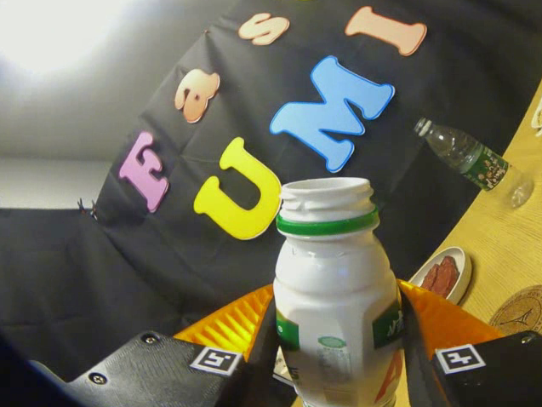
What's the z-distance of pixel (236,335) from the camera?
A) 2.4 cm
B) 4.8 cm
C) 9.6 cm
C

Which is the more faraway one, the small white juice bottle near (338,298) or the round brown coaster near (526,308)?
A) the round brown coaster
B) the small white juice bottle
A

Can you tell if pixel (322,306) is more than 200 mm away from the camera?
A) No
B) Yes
A

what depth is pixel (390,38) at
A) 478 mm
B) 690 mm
B

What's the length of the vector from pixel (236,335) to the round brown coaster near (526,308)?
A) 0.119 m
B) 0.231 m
B

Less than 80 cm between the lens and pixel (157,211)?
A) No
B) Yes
A

